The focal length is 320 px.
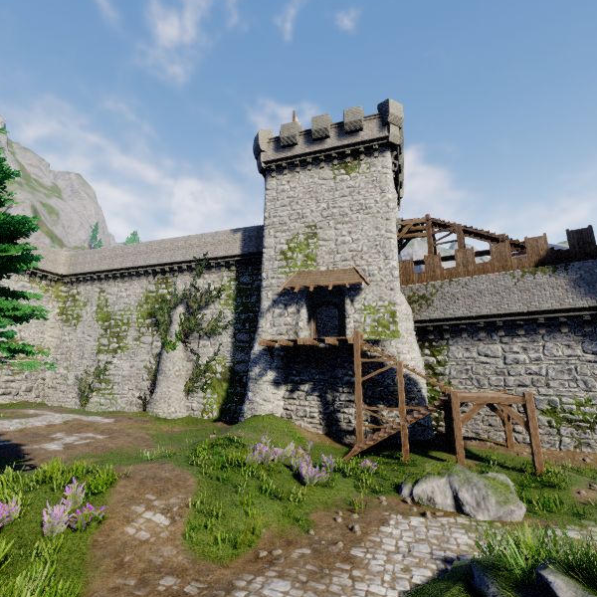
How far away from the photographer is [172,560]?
7.02 m

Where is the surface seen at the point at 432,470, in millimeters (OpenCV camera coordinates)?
(4955, 6341, 11774)

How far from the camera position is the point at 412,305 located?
72.4 ft

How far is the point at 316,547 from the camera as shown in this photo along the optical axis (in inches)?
319

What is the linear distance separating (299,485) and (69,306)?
33266mm

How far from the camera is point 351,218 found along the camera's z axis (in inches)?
890

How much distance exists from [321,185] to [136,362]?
2265cm

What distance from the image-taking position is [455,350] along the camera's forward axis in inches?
807

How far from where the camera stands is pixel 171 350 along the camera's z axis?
27402 mm

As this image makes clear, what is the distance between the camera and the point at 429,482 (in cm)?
1116

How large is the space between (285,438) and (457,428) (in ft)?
28.4

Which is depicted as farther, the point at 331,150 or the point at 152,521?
the point at 331,150

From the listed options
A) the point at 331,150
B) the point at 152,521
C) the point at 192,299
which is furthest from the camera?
the point at 192,299

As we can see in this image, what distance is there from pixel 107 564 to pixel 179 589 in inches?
70.1

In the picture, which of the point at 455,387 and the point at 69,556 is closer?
the point at 69,556

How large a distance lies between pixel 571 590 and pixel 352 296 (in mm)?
17292

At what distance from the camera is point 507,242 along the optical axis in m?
20.1

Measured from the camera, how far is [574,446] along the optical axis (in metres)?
16.5

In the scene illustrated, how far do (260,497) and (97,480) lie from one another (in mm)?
4763

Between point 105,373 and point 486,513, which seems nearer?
point 486,513

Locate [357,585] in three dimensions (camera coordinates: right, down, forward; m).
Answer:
(1.23, 5.95, 6.63)

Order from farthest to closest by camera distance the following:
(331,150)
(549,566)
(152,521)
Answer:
(331,150) > (152,521) > (549,566)

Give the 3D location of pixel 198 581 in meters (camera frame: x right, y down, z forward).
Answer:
(-2.02, 5.71, 6.47)
